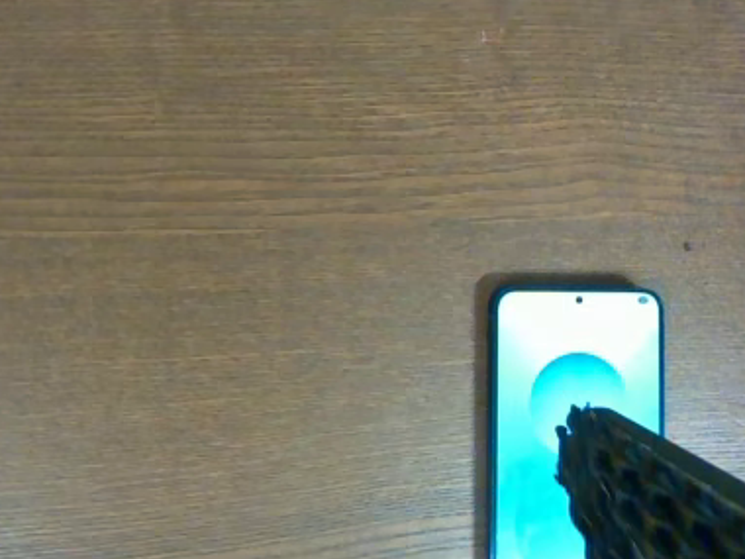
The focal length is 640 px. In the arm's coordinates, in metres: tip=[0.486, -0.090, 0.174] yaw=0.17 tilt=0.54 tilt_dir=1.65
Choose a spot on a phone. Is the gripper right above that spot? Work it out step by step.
Phone: at (579, 336)
Where the gripper would land: (256, 324)
Gap right in the image ≈ 0.140 m
Gap up in the image ≈ -0.005 m
Image right, in the arm's axes = (cos(yaw), sin(yaw)) = (cos(0.17), sin(0.17)) = (0.986, 0.169)
Image up, in the arm's axes = (-sin(yaw), cos(yaw)) = (-0.169, 0.986)
Move = gap right * image right + gap up * image up = 0.140 * (0.986, 0.169) + (-0.005) * (-0.169, 0.986) = (0.139, 0.019) m
New position = tip + move = (0.486, -0.090) + (0.139, 0.019) = (0.625, -0.071) m
Length of the move = sqrt(0.139^2 + 0.019^2) = 0.140 m
Lined up (within 0.02 m)? 0.140 >= 0.02, so no
